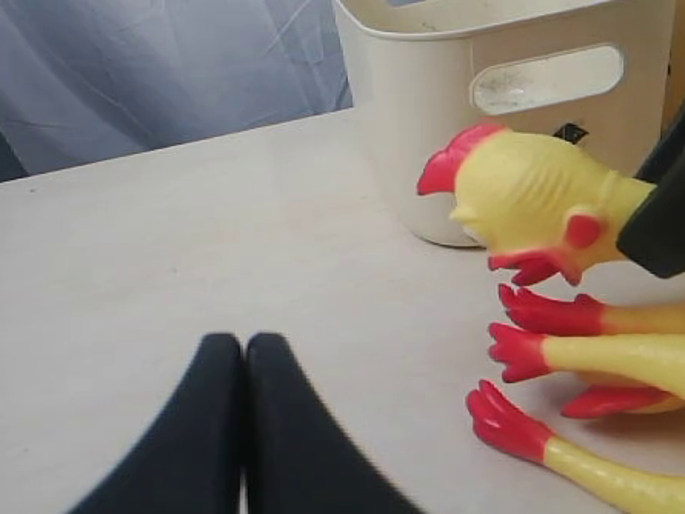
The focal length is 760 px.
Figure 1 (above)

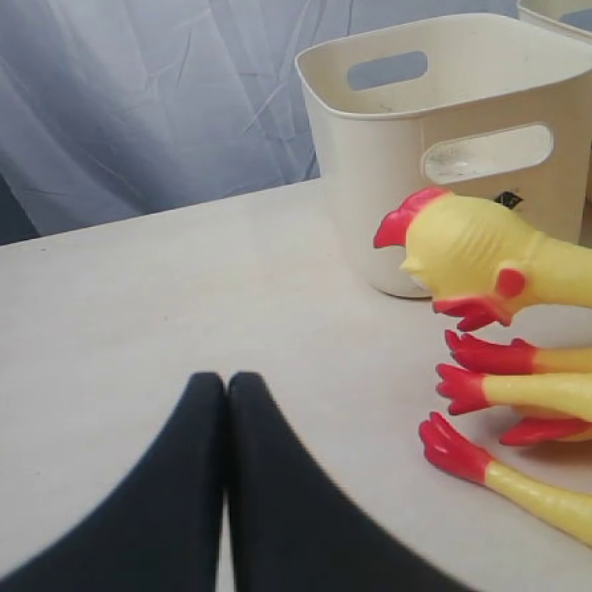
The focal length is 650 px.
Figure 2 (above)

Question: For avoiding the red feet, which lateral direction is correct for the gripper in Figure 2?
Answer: Left.

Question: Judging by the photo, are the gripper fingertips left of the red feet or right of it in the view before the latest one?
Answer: Left.

